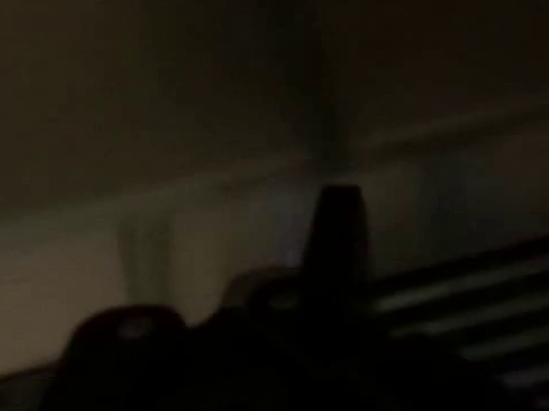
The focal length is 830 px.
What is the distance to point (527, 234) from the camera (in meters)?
0.161

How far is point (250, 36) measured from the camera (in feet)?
0.450

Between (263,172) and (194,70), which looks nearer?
(194,70)

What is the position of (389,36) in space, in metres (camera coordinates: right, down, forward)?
(0.019, -0.029, 0.140)

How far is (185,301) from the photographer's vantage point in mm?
170

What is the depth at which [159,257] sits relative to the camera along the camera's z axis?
0.564 ft

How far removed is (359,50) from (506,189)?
0.145ft

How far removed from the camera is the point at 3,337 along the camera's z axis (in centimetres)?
17.5

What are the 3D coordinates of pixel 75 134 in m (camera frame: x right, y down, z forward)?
(-0.034, -0.013, 0.154)

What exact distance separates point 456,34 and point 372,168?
3.6 centimetres

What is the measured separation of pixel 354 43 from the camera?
5.56 inches

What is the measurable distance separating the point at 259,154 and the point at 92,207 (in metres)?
0.034

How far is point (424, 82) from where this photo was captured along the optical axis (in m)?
0.153

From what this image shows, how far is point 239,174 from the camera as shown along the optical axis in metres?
0.169

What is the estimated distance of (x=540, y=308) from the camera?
0.160m

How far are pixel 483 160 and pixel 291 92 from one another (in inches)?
1.67

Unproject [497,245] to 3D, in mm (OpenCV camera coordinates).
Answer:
(44, 8, 162)

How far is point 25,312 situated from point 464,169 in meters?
0.089

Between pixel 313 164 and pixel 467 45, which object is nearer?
pixel 467 45

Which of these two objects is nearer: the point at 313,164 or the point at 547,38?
the point at 547,38

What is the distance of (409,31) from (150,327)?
65mm
